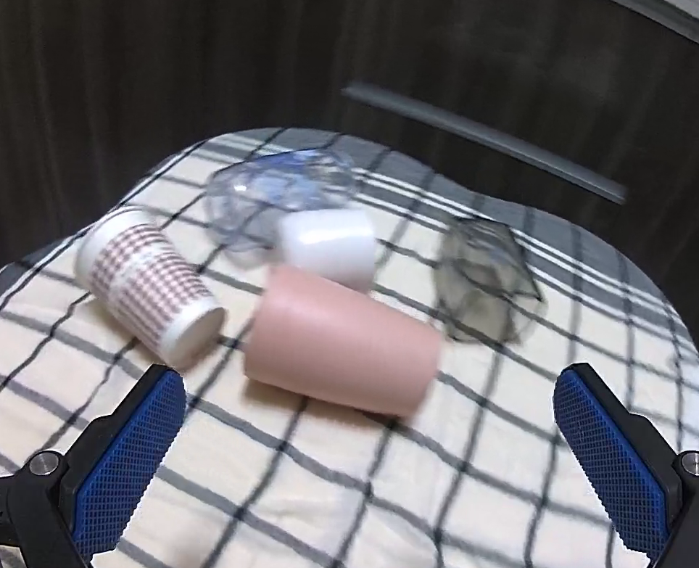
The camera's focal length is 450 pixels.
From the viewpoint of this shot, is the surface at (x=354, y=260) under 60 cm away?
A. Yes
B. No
A.

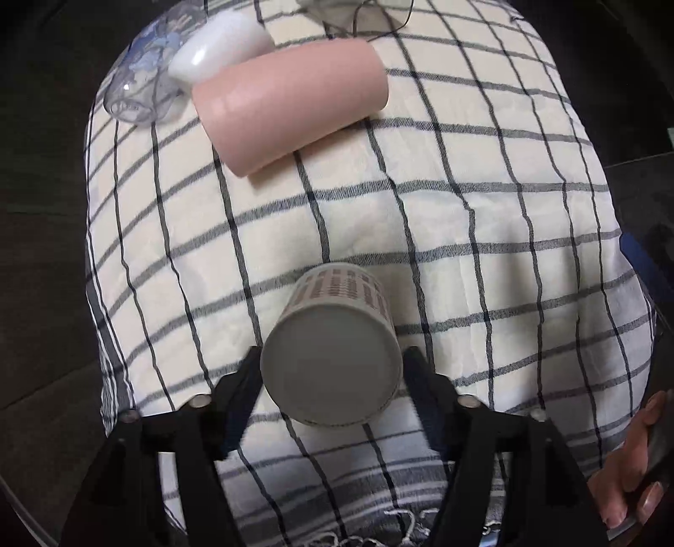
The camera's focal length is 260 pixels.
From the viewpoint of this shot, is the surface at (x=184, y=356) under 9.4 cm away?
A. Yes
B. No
B.

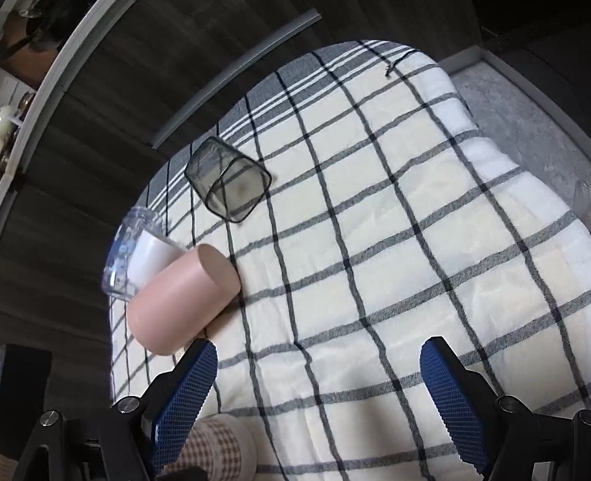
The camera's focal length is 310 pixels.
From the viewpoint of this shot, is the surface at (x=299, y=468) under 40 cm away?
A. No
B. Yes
B.

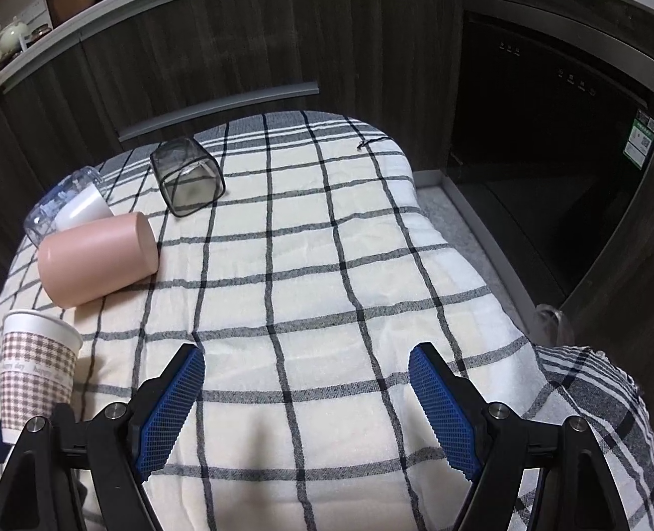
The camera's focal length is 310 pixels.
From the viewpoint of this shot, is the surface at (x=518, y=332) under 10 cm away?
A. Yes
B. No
B.

